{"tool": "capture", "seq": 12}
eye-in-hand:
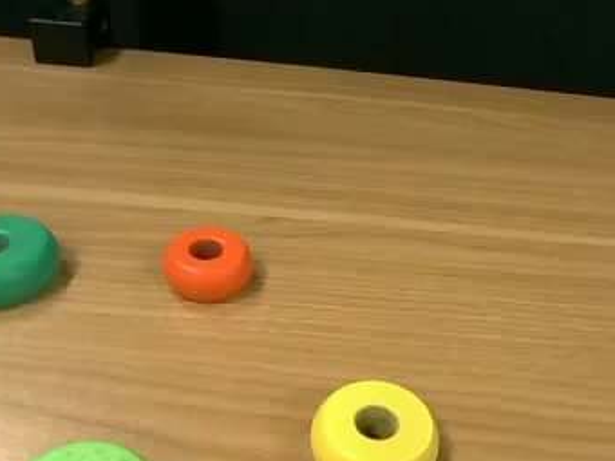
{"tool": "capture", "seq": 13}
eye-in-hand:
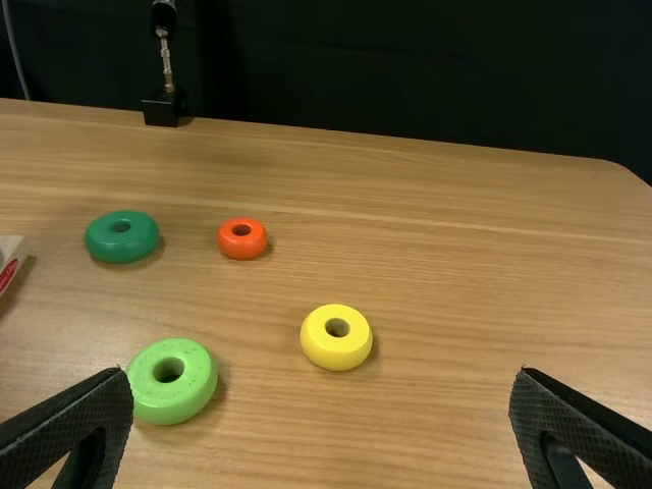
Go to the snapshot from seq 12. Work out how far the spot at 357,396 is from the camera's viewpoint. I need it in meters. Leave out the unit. 0.274
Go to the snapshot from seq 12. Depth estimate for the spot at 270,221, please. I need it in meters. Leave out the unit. 0.409
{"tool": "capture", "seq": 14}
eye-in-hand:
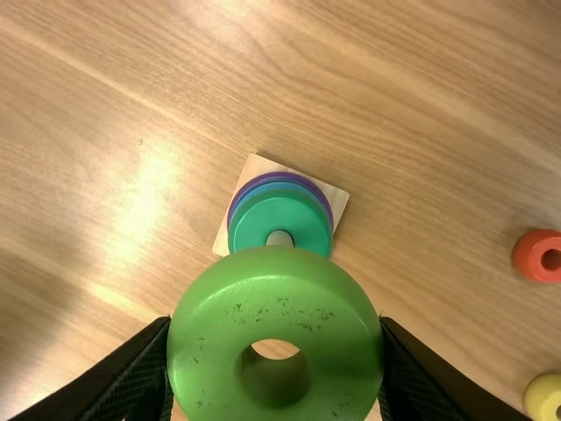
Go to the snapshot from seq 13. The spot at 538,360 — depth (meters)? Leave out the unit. 0.287
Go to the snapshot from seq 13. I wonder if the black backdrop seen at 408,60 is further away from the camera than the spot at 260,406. Yes
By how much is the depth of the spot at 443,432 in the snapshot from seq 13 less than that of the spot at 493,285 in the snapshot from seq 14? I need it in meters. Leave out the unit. 0.050
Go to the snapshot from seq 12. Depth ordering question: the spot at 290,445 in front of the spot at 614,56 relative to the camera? Yes
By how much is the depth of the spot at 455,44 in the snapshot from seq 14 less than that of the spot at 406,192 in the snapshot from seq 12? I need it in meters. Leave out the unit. 0.184
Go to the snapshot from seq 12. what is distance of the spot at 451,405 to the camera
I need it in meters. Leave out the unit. 0.298
